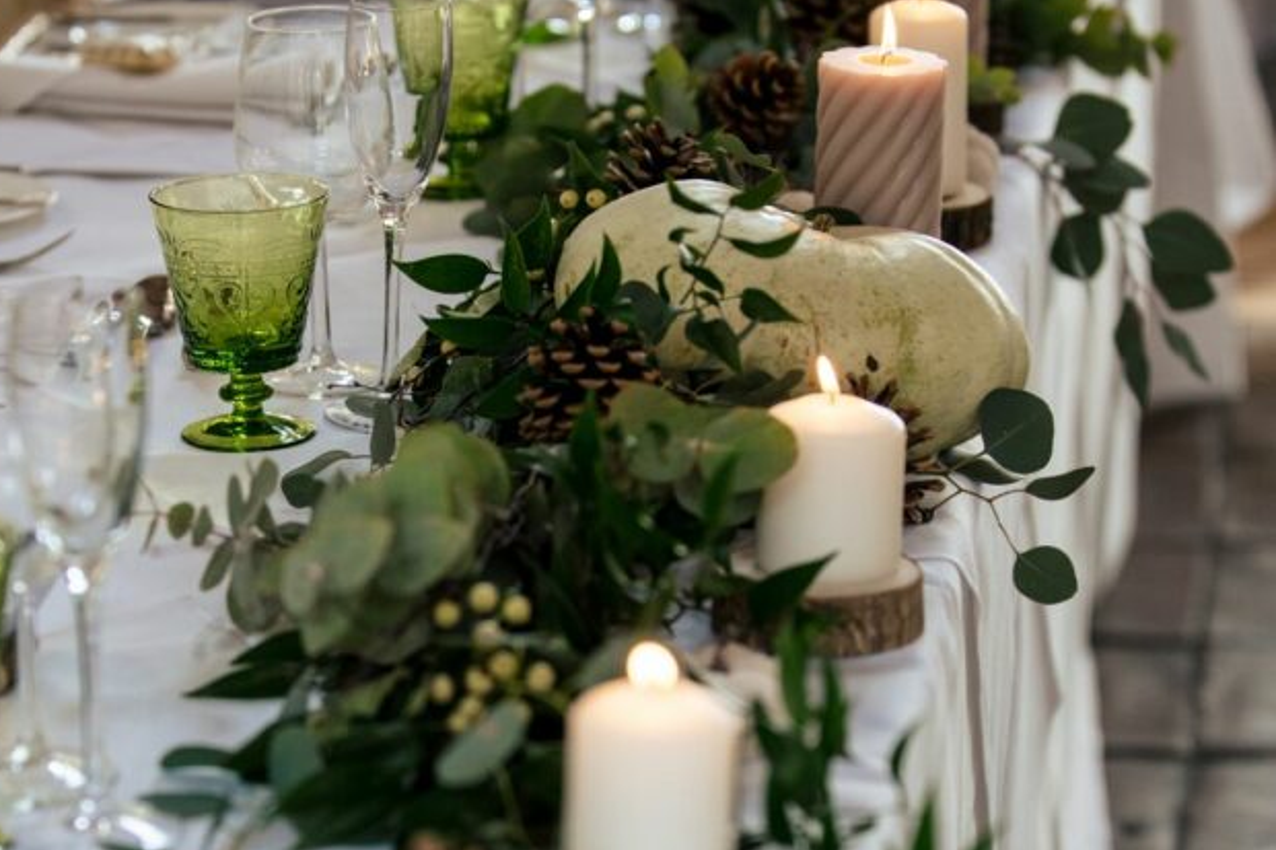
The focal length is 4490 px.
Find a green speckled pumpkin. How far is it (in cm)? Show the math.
Position in the image: (832, 299)
Opposite edges: (583, 225), (1025, 363)
Apparent size = sqrt((1025 - 583)^2 + (363 - 225)^2) = 463 px
Real size: about 21.7 cm
Depth = focal length * real size / apparent size = 4490 * 21.7 / 463 = 210.4 cm
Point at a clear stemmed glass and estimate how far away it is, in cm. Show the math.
Position in the image: (83, 497)
Opposite edges: (66, 285), (105, 846)
Apparent size = sqrt((105 - 66)^2 + (846 - 285)^2) = 562 px
Real size: about 22.0 cm
Depth = focal length * real size / apparent size = 4490 * 22.0 / 562 = 175.8 cm
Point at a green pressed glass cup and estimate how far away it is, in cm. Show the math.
Position in the image: (241, 291)
Opposite edges: (237, 175), (247, 451)
Apparent size = sqrt((247 - 237)^2 + (451 - 175)^2) = 276 px
Real size: about 13.8 cm
Depth = focal length * real size / apparent size = 4490 * 13.8 / 276 = 224.5 cm
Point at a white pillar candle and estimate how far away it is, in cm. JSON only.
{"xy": [657, 824], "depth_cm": 157.6}
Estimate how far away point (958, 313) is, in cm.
210.3
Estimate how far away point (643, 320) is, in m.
2.019
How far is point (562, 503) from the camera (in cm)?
185.2
